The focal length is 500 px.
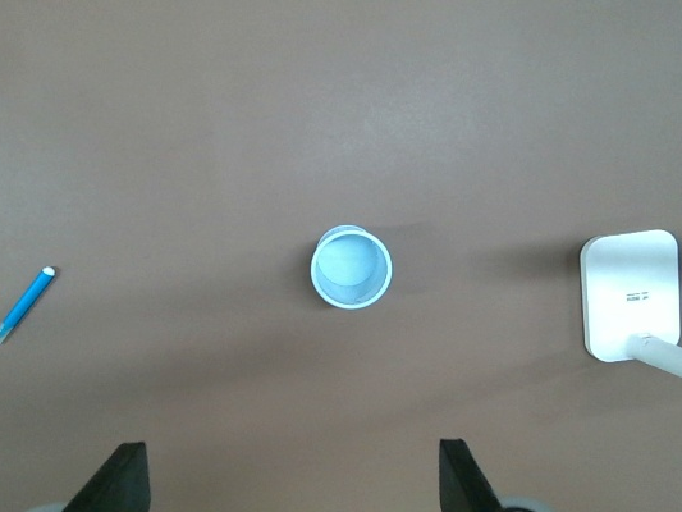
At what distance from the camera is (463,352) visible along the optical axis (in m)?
0.672

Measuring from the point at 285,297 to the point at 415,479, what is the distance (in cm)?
31.8

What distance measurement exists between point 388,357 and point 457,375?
0.098 m

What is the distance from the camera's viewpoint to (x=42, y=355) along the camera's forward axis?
65.7 centimetres

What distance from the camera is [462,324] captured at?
0.667 metres

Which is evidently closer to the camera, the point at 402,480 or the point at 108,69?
the point at 108,69

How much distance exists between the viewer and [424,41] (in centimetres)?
62.0

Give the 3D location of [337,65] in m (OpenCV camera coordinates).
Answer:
(-0.005, -0.236, 0.621)

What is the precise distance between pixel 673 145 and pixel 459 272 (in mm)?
315

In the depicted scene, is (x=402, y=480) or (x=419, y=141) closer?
(x=419, y=141)

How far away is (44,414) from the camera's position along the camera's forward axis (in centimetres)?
66.8

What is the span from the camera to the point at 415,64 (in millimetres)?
624

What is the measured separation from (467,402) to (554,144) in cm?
36.1

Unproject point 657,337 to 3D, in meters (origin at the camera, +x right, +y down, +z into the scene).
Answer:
(0.417, 0.108, 0.659)

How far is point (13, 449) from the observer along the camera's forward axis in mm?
674

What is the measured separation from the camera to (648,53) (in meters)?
0.629

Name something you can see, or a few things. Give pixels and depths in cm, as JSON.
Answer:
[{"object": "blue cup", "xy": [349, 268], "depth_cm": 64.6}, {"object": "blue marker", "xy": [23, 306], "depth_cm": 63.8}]
